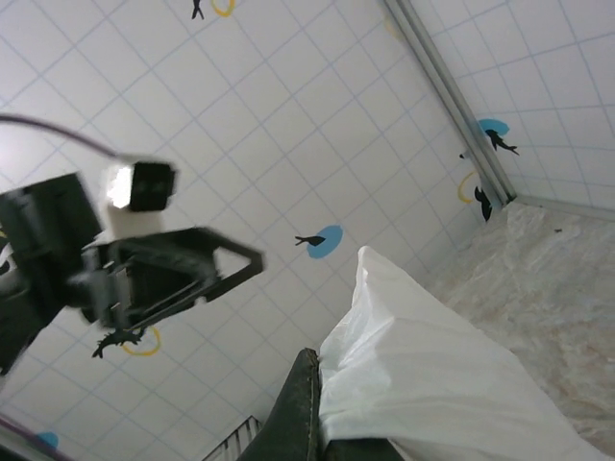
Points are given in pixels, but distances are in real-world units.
The spot at (x=121, y=125) and the spot at (x=41, y=90): distance? No need to be exact.
Roughly 12 cm.
Judging from the image, how far is the spot at (x=283, y=335) from the spot at (x=313, y=78)? No need to be exact.
I'd say 50 cm.
Distance of the spot at (x=79, y=403) from the lens? No need to be exact.
68 cm, roughly.
Find the distance between the spot at (x=113, y=389) and the camera. No need to be exact.
70 cm, roughly.
What is the true 3D distance from the spot at (x=395, y=247) to the spot at (x=79, y=403)? No need to be exact.
68 cm or so.
Work out how far the spot at (x=41, y=90) is from the camera's viewpoint. No need to be exact.
The camera is 57 cm from the spot at (x=41, y=90).
Please report the distance between the lens and the spot at (x=121, y=125). No need to be exact.
Maybe 61 cm.
